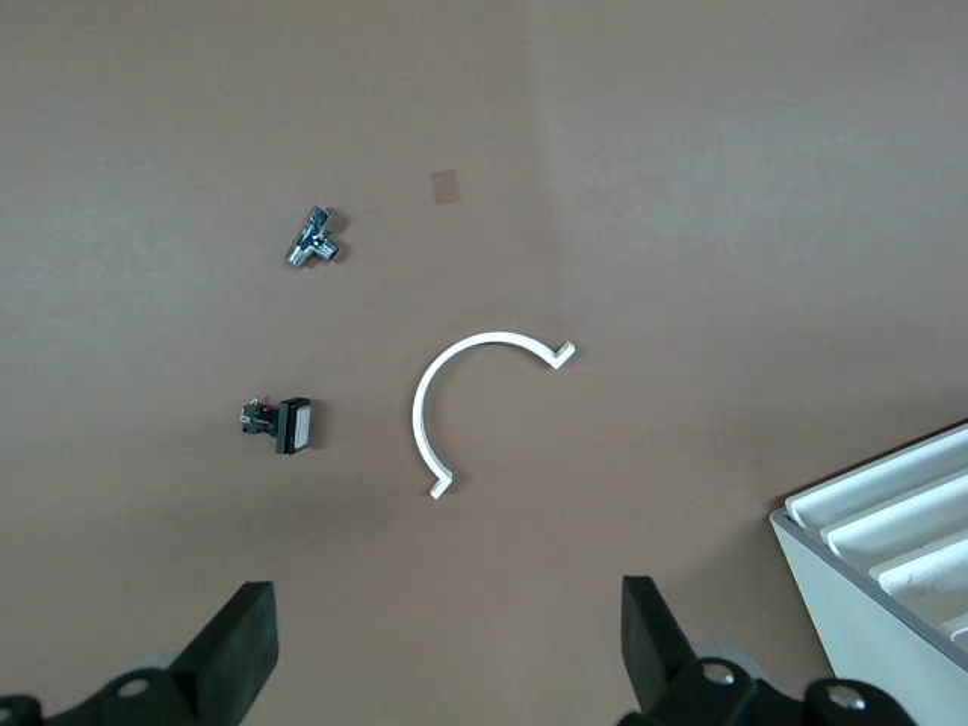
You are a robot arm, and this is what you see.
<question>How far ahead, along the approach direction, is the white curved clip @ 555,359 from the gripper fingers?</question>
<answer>That'd be 15.5 in.</answer>
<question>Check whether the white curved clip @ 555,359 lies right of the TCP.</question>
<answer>yep</answer>
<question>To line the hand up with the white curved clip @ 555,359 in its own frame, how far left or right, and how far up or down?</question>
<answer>You'd move 2.9 in right and 1.5 in up.</answer>
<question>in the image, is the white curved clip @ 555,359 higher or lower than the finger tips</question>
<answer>The white curved clip @ 555,359 is higher in the image.</answer>
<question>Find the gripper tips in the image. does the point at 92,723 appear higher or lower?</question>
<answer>The point at 92,723 is lower in the image.</answer>
